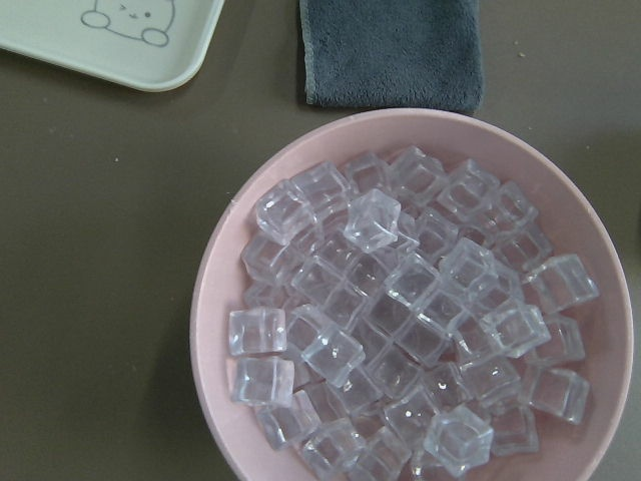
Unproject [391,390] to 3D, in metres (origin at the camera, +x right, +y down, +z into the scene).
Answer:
(0.037, 0.080, 0.244)

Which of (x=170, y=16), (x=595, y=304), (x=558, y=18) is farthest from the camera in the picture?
(x=558, y=18)

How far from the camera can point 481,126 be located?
0.22 meters

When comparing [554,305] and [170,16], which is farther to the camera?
[170,16]

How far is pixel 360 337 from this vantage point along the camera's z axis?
0.25 metres

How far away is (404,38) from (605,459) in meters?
0.31

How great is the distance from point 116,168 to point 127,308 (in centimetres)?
9.1

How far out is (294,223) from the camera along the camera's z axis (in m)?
0.23

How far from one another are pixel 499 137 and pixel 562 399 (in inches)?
5.12

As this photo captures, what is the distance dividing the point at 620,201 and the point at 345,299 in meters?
0.22

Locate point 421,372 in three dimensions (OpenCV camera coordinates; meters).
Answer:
(0.053, 0.071, 0.245)

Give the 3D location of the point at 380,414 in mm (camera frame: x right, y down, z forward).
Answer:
(30, 92, 242)

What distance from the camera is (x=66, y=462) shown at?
0.28m

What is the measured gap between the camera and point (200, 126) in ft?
1.02

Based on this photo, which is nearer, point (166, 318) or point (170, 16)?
point (166, 318)

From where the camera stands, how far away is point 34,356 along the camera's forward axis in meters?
0.28

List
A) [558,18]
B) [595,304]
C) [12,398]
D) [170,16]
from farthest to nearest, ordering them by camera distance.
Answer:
[558,18]
[170,16]
[12,398]
[595,304]

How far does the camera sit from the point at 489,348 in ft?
0.77

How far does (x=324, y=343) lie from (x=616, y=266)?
5.66 inches

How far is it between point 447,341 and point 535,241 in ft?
0.23

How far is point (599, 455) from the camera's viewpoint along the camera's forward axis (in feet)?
0.67

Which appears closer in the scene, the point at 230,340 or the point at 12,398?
the point at 230,340

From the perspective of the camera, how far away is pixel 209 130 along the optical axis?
31.0cm
